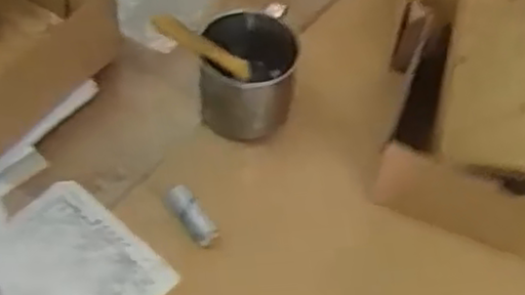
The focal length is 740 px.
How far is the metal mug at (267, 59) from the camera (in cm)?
69.2
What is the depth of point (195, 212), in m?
0.63
